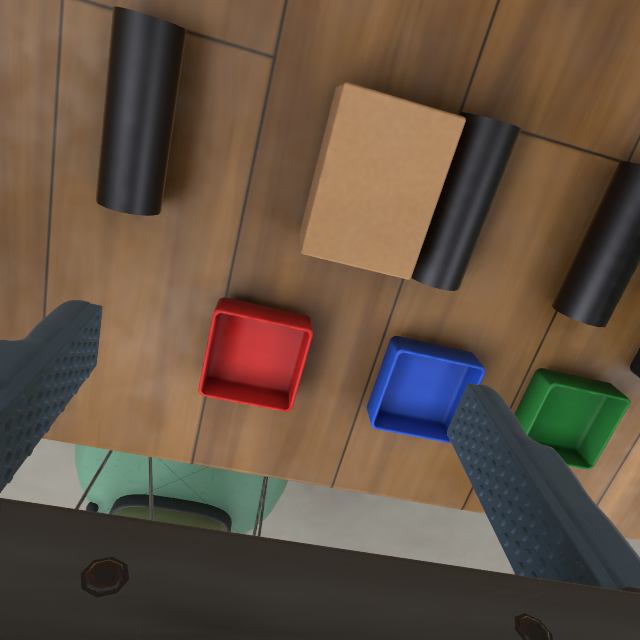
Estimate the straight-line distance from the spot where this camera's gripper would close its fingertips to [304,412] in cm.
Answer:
31.3

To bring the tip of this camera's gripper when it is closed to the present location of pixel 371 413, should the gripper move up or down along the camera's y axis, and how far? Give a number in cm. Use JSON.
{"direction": "down", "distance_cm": 6.6}

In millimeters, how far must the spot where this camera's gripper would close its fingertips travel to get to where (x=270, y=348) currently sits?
275

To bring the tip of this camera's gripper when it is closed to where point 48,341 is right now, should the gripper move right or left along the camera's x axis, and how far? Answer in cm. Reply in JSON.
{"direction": "left", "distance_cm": 5.3}

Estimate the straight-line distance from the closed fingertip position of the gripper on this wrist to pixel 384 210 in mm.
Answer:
204

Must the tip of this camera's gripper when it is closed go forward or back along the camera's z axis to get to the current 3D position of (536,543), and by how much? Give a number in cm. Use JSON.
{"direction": "back", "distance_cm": 4.4}

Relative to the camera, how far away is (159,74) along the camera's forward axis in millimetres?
308

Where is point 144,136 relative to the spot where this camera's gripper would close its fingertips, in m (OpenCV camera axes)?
(-0.103, -0.135, 0.167)

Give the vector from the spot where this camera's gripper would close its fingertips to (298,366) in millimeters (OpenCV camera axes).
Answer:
(-8, 23, 266)

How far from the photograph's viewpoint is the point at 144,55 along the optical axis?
30.0 centimetres

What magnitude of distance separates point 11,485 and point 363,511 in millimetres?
1032

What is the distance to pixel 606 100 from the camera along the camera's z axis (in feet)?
1.198

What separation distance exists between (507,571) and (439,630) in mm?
1909

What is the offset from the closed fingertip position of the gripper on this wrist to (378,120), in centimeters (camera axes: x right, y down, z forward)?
(4.6, -14.0, 15.4)

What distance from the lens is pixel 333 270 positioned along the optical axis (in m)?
0.405

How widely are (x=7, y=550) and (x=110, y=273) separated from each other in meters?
0.374

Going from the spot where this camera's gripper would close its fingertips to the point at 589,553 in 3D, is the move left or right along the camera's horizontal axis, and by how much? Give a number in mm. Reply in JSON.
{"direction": "right", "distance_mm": 62}

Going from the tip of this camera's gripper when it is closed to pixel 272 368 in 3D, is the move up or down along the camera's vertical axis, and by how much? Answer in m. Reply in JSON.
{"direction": "down", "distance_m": 0.026}

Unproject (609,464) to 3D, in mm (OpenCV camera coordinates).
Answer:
(293, 146, 501)

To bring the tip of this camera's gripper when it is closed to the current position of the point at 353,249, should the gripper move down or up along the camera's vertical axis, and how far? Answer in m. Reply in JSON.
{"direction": "up", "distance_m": 0.064}
